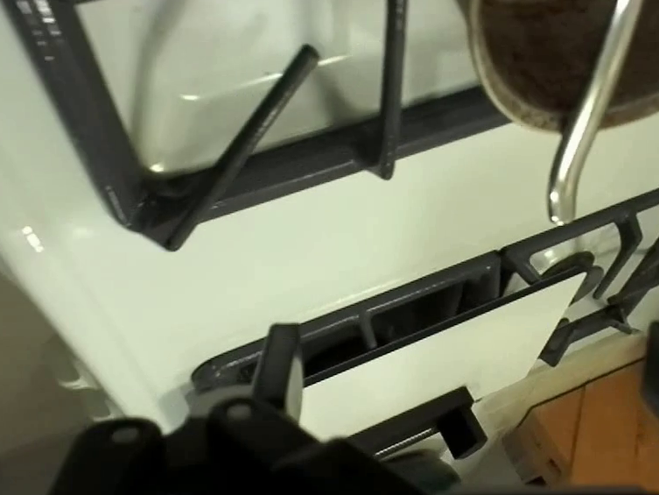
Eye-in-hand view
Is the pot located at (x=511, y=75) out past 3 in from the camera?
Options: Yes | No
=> Yes
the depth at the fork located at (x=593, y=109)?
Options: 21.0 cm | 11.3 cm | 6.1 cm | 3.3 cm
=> 21.0 cm
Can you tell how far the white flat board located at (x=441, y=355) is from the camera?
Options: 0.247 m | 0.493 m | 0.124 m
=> 0.493 m
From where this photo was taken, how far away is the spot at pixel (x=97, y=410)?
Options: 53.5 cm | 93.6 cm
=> 53.5 cm
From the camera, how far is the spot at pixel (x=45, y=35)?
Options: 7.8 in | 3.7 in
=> 7.8 in
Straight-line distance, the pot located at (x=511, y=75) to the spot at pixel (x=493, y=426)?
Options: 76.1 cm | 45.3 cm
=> 76.1 cm
